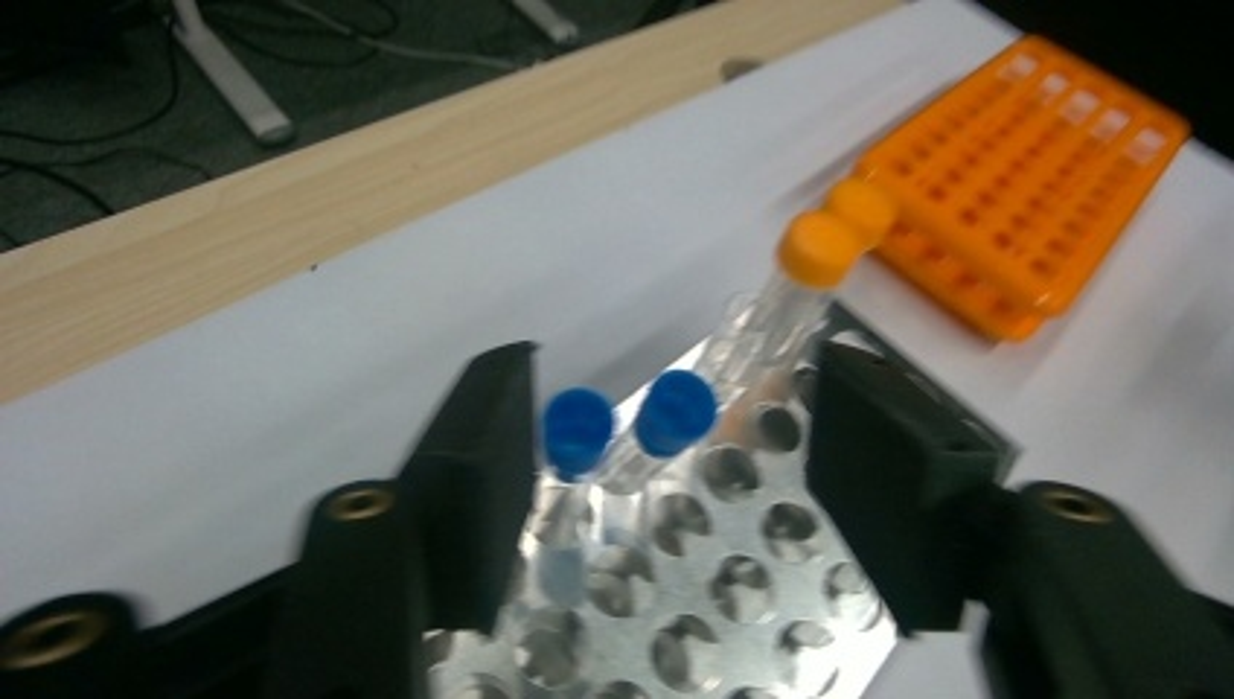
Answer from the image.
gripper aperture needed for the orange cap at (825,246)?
2.0 cm

